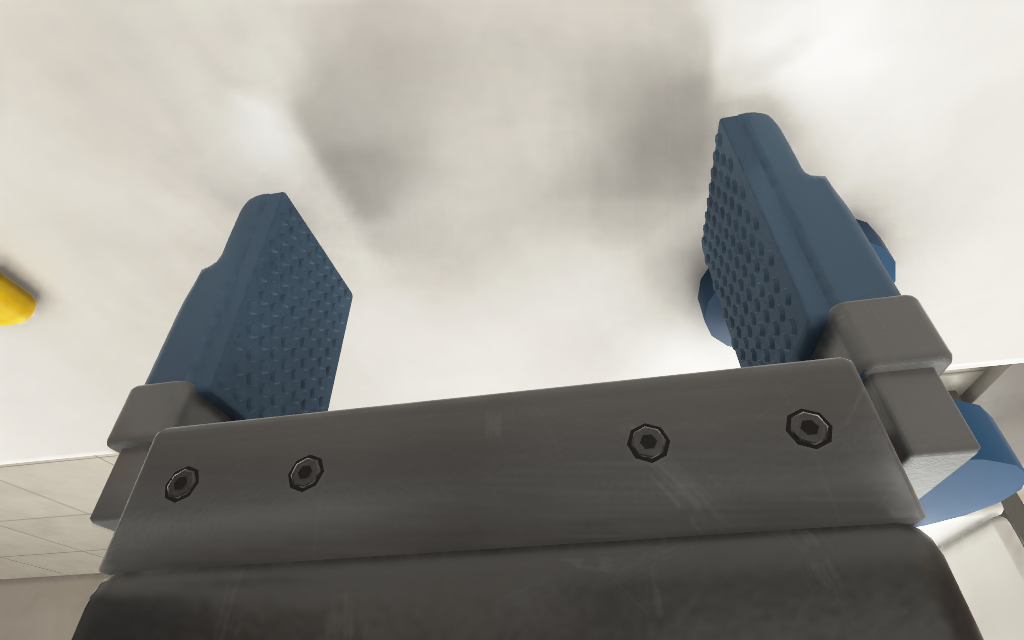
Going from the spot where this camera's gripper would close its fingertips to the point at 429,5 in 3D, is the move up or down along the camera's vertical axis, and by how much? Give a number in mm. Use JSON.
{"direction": "up", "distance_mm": 39}

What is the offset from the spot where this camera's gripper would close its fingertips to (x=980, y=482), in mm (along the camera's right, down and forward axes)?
(103, 59, -14)

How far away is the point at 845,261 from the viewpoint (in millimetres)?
80

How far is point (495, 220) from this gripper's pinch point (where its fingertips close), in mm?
24

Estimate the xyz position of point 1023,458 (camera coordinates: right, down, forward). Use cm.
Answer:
(208.7, 56.5, 216.5)

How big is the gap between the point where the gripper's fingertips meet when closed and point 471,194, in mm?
21

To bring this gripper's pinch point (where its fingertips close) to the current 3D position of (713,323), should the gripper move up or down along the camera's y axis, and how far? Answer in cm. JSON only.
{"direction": "down", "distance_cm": 2.5}

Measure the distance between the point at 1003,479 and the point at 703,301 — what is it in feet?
0.28

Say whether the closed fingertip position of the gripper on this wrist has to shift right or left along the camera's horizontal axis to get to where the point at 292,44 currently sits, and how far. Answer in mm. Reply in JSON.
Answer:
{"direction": "left", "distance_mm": 45}

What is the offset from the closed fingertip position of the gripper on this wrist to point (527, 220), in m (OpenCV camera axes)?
(0.006, -0.004, 0.024)

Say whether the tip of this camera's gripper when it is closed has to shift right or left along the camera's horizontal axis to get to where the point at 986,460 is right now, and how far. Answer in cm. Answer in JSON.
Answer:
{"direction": "right", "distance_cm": 9.8}

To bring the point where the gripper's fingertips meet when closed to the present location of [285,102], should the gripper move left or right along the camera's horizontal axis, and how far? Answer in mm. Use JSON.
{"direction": "left", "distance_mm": 51}

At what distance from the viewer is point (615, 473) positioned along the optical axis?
6.1cm

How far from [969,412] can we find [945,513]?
0.03 m

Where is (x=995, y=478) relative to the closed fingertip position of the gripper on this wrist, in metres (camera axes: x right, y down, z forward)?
(0.105, 0.058, -0.015)

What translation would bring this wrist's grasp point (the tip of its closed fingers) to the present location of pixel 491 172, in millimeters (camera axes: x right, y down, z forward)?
(-4, -15, 10)

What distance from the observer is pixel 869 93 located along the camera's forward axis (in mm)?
123

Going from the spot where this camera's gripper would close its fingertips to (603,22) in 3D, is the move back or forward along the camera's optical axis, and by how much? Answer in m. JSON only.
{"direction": "back", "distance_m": 0.019}

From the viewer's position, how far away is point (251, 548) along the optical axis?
0.208ft
